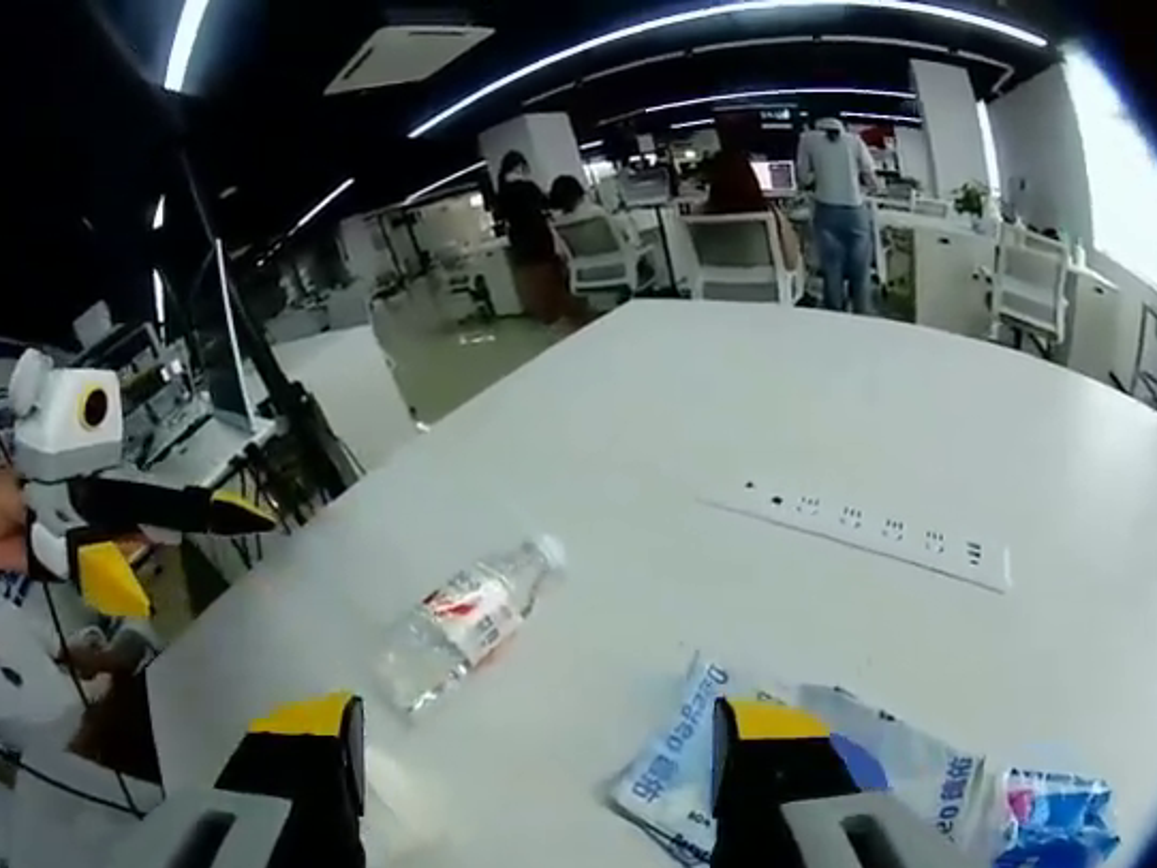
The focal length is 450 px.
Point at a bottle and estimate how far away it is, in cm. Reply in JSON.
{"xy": [465, 618], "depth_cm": 29.7}
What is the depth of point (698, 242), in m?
1.724
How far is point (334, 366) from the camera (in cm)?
180.1
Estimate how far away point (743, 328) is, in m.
0.696
